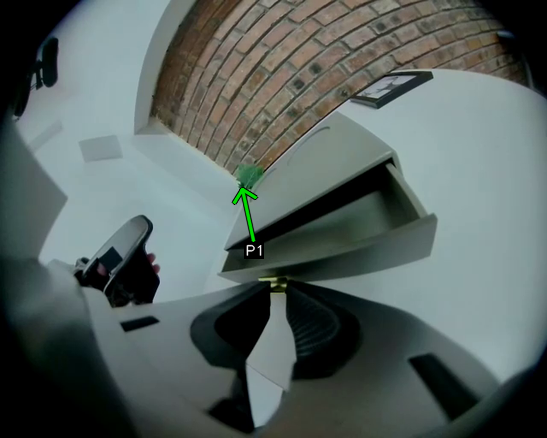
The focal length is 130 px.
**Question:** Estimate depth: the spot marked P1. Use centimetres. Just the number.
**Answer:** 54.4

